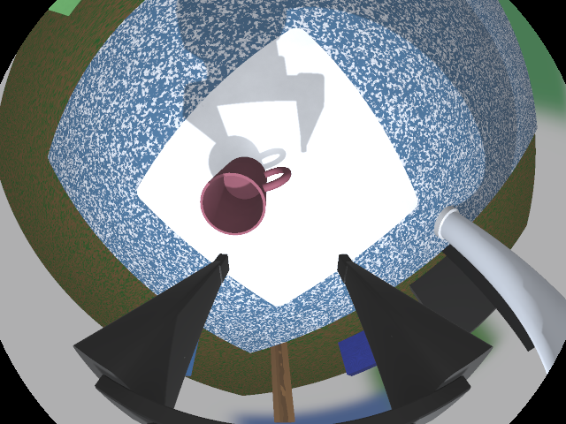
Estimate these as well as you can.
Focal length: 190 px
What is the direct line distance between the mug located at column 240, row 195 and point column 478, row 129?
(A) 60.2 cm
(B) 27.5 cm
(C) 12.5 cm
A
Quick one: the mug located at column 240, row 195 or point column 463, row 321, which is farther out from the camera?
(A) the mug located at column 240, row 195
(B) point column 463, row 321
B
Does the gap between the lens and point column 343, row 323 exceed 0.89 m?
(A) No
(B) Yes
B
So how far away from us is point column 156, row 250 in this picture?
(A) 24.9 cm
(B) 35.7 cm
B
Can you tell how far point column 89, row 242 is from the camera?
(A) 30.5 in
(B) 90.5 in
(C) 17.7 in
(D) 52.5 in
D
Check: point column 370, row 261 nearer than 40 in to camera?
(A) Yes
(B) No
A
